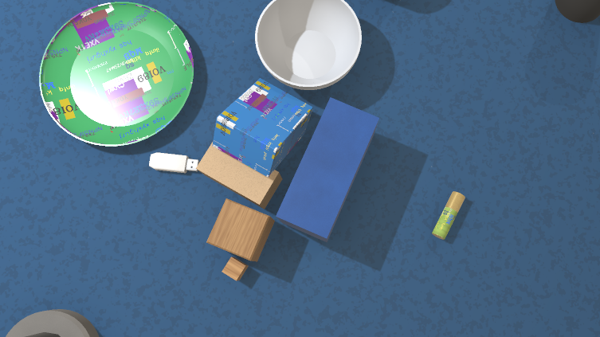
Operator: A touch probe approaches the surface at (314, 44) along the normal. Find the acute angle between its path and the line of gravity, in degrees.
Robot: 0
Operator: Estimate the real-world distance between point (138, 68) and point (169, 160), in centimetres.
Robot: 11.2
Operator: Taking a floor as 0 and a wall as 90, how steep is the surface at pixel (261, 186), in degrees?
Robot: 0
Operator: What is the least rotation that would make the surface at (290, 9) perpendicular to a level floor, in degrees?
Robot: 29
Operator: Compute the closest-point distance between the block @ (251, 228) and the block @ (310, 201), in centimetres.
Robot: 0.8
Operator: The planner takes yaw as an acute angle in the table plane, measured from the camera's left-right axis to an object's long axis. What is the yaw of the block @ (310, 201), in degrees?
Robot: 66
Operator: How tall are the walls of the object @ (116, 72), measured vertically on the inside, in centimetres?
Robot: 1.3
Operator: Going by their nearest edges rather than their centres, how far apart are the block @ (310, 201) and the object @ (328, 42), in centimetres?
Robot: 2.1
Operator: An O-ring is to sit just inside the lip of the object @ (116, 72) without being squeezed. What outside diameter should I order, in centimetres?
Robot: 15.9
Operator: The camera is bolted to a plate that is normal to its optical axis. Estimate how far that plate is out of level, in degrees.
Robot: 13
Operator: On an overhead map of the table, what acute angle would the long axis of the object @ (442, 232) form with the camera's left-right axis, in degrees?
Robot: 61
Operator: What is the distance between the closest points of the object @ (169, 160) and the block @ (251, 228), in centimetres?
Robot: 5.3
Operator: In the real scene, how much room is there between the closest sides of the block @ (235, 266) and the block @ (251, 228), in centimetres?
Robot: 0.5
